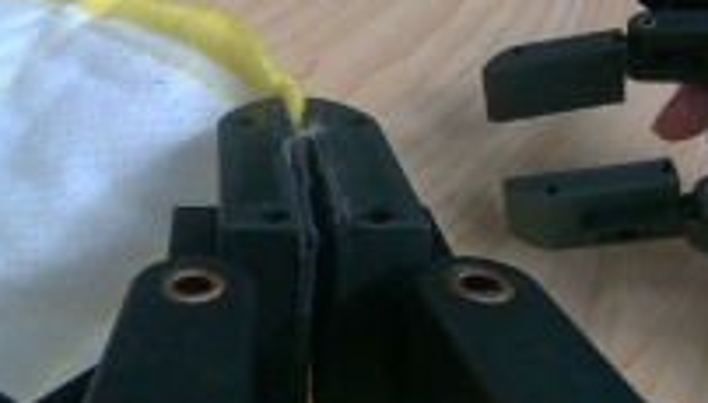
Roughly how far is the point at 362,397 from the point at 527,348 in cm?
2.4

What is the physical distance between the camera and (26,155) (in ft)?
0.497

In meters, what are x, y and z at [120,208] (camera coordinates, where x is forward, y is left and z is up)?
(0.149, 0.047, -0.002)

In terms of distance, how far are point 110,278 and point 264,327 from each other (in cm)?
7.2

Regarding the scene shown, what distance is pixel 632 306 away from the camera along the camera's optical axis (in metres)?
0.263

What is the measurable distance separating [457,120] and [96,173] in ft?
0.513

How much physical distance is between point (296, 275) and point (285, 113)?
1.42 inches

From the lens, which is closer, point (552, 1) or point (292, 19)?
point (292, 19)

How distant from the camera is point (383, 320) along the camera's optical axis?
0.082m

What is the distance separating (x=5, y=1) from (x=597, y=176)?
0.157 meters

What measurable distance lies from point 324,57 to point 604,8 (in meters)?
0.194

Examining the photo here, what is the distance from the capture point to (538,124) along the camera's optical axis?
301mm

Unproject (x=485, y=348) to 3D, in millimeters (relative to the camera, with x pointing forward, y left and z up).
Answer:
(66, -10, -12)

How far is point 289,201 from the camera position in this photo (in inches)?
3.30

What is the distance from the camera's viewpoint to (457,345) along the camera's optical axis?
0.067 meters

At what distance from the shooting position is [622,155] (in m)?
0.317

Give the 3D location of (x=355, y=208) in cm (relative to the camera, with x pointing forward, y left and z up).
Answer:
(8.2, 0.0, -0.1)

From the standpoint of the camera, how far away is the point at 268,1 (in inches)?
10.48

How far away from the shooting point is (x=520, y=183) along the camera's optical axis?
0.204 metres
